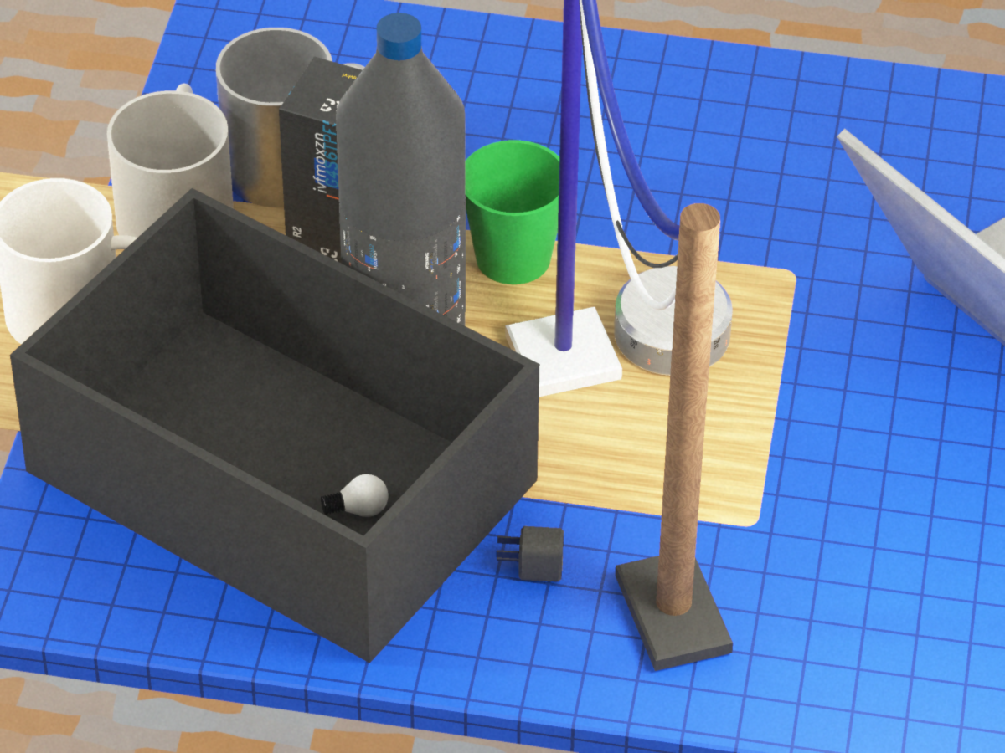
straight-line distance the bulb near (358,497) to the bottle near (404,172)	0.8 ft
viewer distance to the charger near (536,553)	7.7 ft
larger camera distance the spot at pixel (203,26) or the bottle near (404,172)	the spot at pixel (203,26)
the bulb near (358,497) z-depth	7.9 ft
estimated depth of the mug near (51,248)	8.4 ft
the spot at pixel (996,311) camera range	8.1 ft
